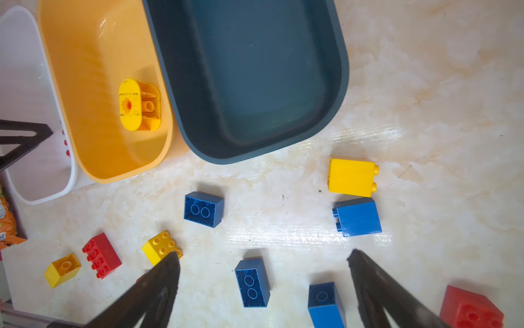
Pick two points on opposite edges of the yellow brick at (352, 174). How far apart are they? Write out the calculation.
Actual size ≈ 3.3 cm
Opposite edges: (350, 194), (355, 159)
Apparent size = √((355 − 350)² + (194 − 159)²) = 35 px
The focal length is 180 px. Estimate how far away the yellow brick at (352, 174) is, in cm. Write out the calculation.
Depth = focal length × actual size / apparent size = 180 × 3.3 / 35 = 17.0 cm
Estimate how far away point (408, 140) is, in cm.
18.8
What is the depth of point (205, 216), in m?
0.242
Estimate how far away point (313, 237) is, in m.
0.225
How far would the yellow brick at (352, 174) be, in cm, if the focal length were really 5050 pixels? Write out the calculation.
Depth = focal length × actual size / apparent size = 5050 × 3.3 / 35 = 476.1 cm
